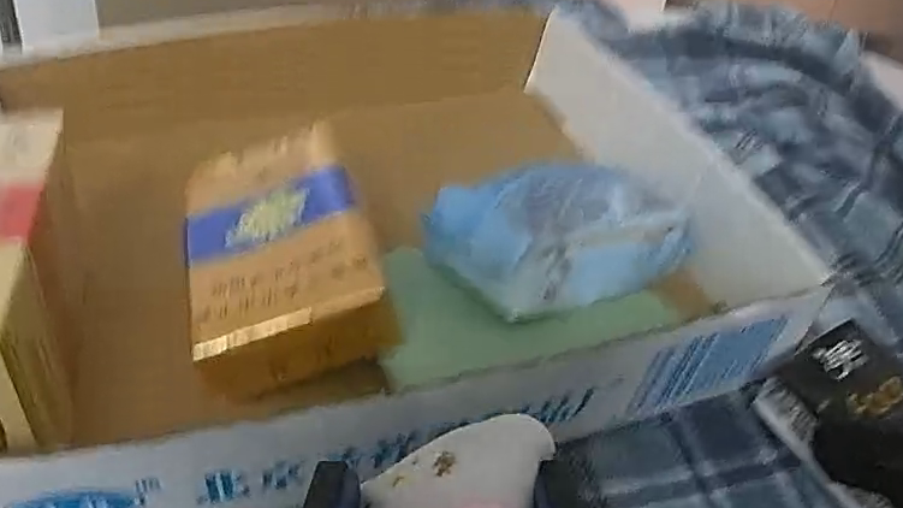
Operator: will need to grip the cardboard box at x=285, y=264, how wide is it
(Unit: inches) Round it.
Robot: 2 in
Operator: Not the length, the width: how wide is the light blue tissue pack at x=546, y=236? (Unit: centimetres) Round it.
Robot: 4 cm
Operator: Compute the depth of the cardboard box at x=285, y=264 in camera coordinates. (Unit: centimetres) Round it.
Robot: 19 cm
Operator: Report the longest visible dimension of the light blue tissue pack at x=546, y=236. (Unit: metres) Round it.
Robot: 0.08 m
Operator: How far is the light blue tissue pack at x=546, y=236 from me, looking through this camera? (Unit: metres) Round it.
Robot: 0.20 m
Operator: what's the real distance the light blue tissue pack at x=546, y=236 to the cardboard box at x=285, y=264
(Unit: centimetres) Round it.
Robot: 7 cm
